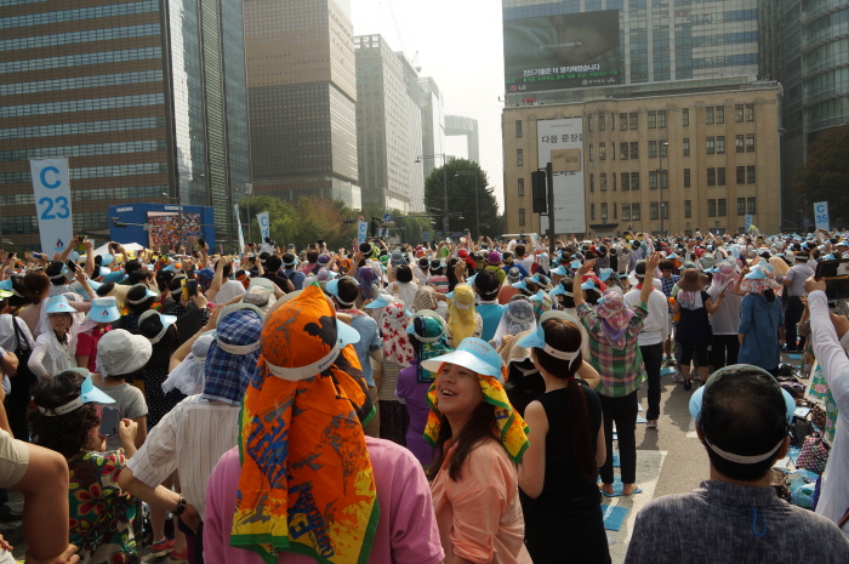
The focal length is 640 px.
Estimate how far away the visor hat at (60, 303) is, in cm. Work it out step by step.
Edge pixels: (44, 311), (75, 309)
Actual size ≈ 24.6 cm
Size in the image = √((75 − 44)² + (311 − 309)²) = 31 px
Distance = focal length × actual size ÷ size in the image = 640 × 24.6 ÷ 31 = 507.9 cm
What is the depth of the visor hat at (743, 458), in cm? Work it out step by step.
Edge pixels: (707, 379), (776, 450)
Actual size ≈ 23.0 cm
Size in the image = √((776 − 707)² + (450 − 379)²) = 99 px
Distance = focal length × actual size ÷ size in the image = 640 × 23.0 ÷ 99 = 148.7 cm
